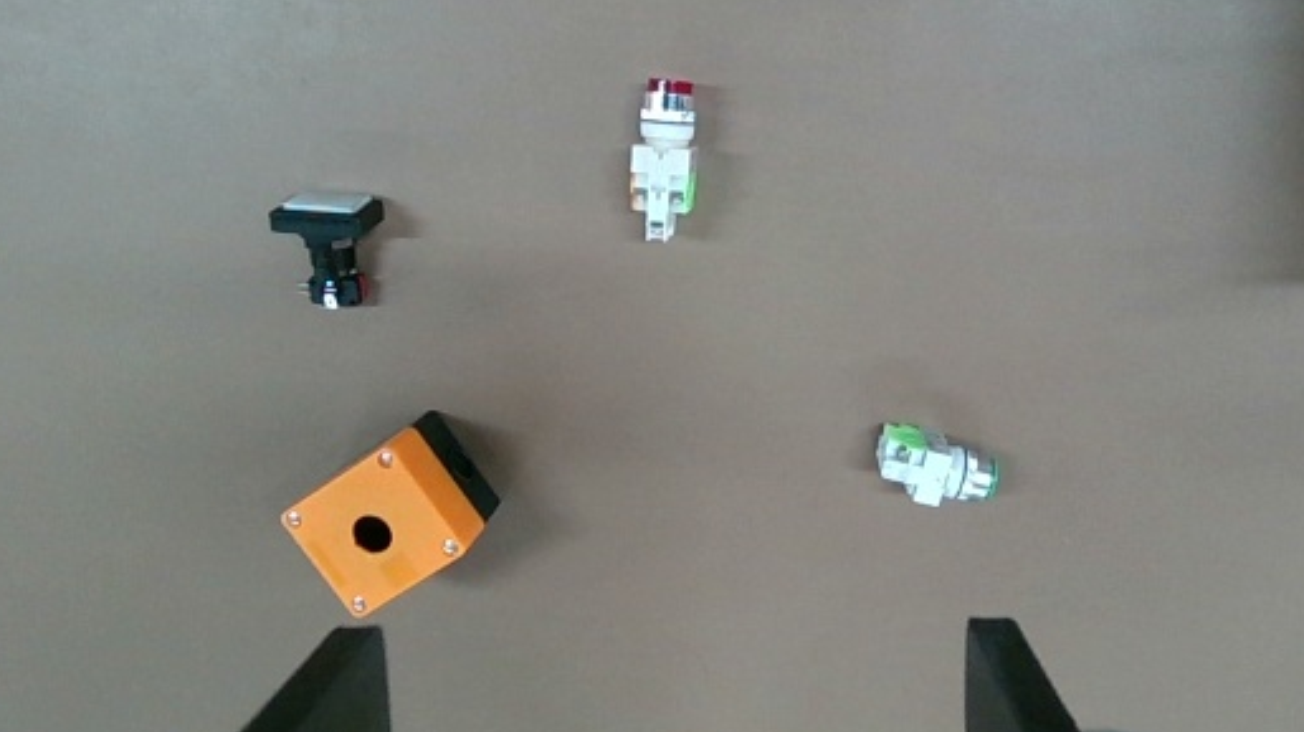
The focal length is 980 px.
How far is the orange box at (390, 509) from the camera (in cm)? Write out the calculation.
True size ≈ 7.3 cm
Endpoints: (357, 461), (435, 573)
Size in pixels = √((435 - 357)² + (573 - 461)²) = 136 px
Depth = focal length · true size / size in pixels = 980 · 7.3 / 136 = 52.6 cm
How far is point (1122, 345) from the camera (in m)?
0.541
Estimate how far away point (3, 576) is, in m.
0.615
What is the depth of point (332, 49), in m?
0.536
